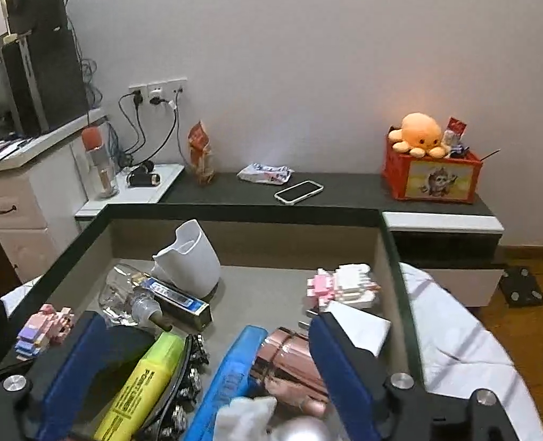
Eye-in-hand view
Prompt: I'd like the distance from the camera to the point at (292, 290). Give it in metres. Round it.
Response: 0.28 m

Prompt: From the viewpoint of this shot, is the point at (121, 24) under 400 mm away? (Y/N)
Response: N

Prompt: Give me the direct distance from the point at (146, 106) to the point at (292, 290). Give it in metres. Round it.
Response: 1.10 m

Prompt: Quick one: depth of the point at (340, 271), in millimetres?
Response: 259 mm

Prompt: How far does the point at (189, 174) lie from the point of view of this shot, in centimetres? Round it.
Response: 126 cm

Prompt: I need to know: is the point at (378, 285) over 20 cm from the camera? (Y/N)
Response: Y

